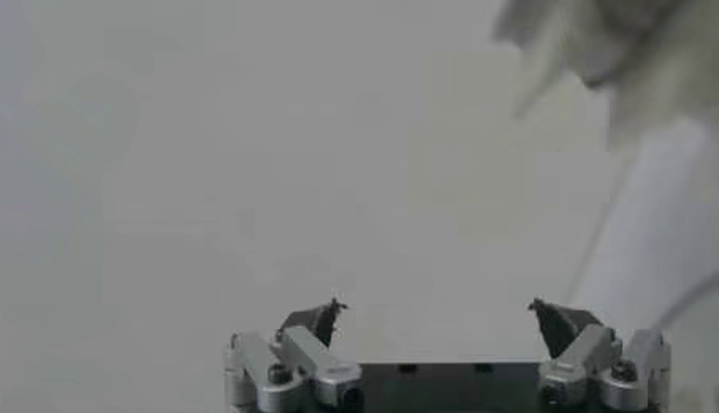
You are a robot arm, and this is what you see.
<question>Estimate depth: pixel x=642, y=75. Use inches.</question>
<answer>Approximately 10.1 in.</answer>
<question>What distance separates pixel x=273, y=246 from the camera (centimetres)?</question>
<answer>Approximately 66.6 cm.</answer>
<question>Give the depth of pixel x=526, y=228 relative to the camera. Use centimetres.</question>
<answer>Approximately 64.6 cm.</answer>
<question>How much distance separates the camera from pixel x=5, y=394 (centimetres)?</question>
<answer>Approximately 69.4 cm.</answer>
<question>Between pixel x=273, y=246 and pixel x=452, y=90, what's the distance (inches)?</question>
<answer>Approximately 11.6 in.</answer>
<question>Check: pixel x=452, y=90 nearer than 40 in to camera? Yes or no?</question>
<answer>Yes.</answer>
